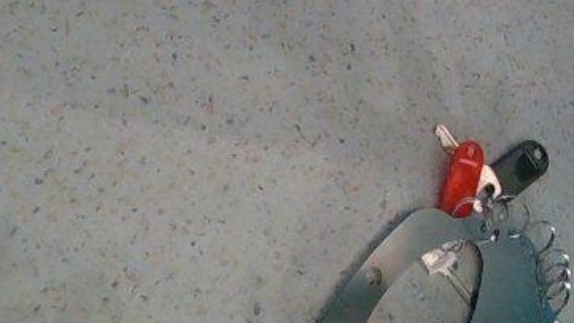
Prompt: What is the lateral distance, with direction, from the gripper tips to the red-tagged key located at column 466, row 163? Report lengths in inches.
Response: Right by 3.9 in

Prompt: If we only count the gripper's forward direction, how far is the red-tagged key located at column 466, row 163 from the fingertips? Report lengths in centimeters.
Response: 21.3 cm

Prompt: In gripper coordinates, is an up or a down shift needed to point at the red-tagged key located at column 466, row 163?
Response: Down

